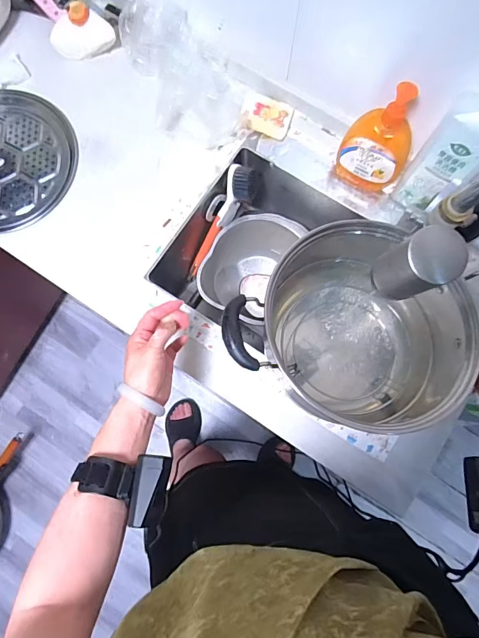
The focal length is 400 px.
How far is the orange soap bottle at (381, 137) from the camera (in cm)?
63.7
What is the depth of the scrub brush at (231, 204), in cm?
77.9
